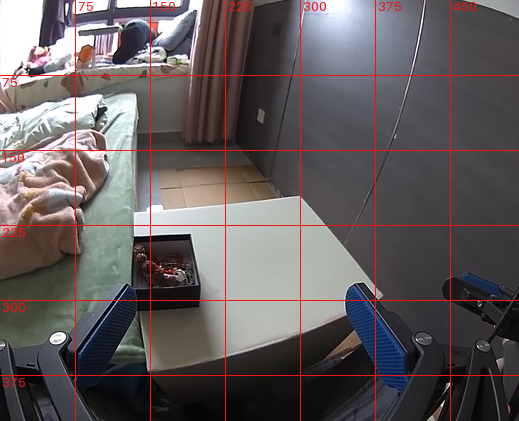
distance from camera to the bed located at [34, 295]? 28.6 cm
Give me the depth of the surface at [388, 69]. 69.4 cm
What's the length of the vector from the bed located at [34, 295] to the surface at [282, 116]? 140.4 cm
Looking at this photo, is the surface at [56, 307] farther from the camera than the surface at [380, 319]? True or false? true
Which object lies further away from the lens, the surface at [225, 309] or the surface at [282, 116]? the surface at [282, 116]
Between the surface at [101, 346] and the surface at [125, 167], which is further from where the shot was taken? the surface at [125, 167]
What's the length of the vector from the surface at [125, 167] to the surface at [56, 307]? 50.0 cm
